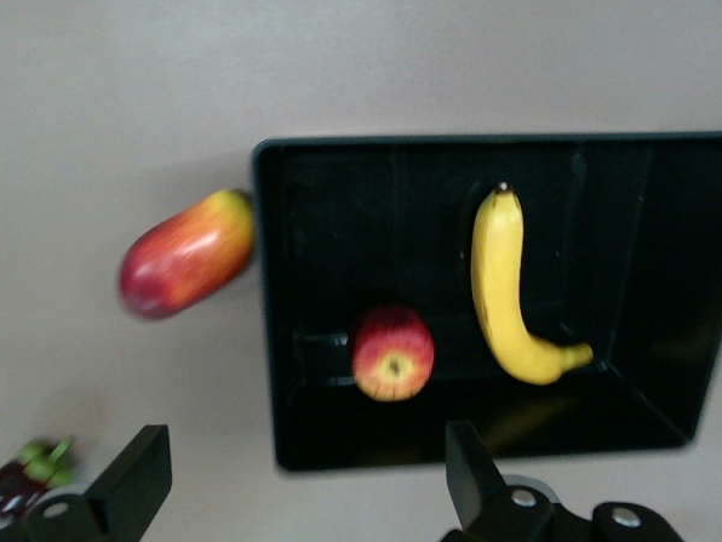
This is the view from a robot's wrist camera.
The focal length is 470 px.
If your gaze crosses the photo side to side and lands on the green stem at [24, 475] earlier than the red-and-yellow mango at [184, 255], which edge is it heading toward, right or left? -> right
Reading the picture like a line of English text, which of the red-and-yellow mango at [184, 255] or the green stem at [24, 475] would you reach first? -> the green stem
